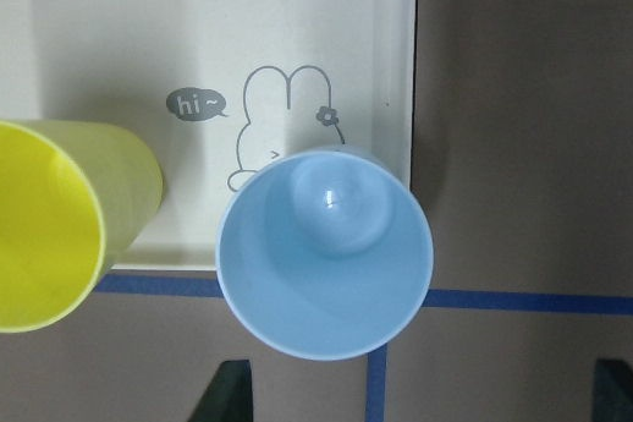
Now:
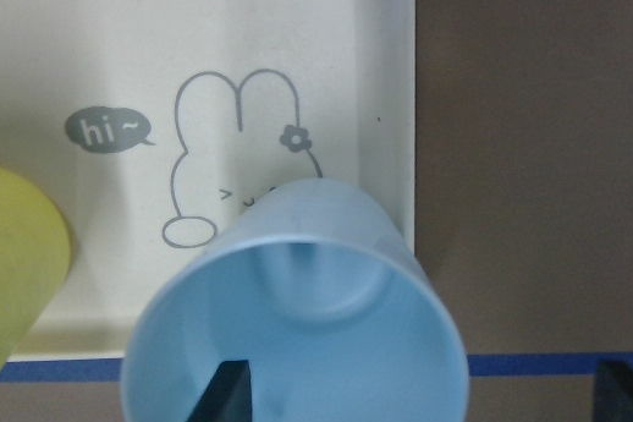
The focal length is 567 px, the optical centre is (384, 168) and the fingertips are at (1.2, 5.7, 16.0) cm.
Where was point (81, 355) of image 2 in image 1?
[165, 267]
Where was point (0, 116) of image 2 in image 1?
[122, 91]
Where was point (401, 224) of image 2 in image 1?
[400, 177]
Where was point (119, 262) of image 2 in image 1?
[194, 202]
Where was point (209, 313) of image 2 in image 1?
[262, 228]
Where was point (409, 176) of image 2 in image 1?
[407, 144]
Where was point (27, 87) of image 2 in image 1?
[142, 71]
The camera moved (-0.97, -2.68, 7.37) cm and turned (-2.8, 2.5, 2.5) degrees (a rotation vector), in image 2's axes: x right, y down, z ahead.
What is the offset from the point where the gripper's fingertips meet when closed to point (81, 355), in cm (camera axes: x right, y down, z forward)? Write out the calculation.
In image 1: (165, 267)
Lens distortion: small
With the camera's turn undone = (165, 267) rotated by (2.8, -2.5, -2.5) degrees = (142, 250)
Disparity in y = 250 - 355 = -105 px
Pixels from centre = 250 - 168 = 82 px
Depth = (focal length * move down - pixels from centre * move ahead) / disparity = (567 * (-2.68) - 82 * 7.37) / (-105) = (-1519.56 - 604.34) / (-105) = -2123.9 / (-105) = 20.2 cm
Right of the camera = (x - centre x) * depth / focal length = (81 - 384) * 20.2 / 567 = -10.8 cm
Down from the camera = (y - centre y) * depth / focal length = (355 - 168) * 20.2 / 567 = 6.7 cm
From the fingertips = (right, down, depth) - fingertips = (-10.8, 6.7, 20.2) - (1.2, 5.7, 16.0) = (-12.0, 1.0, 4.2) cm
Between the fingers? no
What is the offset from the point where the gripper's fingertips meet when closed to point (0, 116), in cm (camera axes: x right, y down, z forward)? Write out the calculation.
In image 1: (122, 91)
Lens distortion: small
With the camera's turn undone = (122, 91) rotated by (2.8, -2.5, -2.5) degrees = (85, 73)
Disparity in x = 85 - 0 = 85 px
Pixels from centre = 85 - 384 = -299 px
Depth = (focal length * move right - pixels from centre * move ahead) / disparity = (567 * (-0.97) - (-299) * 7.37) / 85 = (-549.99 - (-2203.63)) / 85 = 1653.64 / 85 = 19.5 cm
Right of the camera = (x - centre x) * depth / focal length = (0 - 384) * 19.5 / 567 = -13.2 cm
Down from the camera = (y - centre y) * depth / focal length = (116 - 168) * 19.5 / 567 = -1.8 cm
From the fingertips = (right, down, depth) - fingertips = (-13.2, -1.8, 19.5) - (1.2, 5.7, 16.0) = (-14.4, -7.5, 3.5) cm
Between the fingers? no
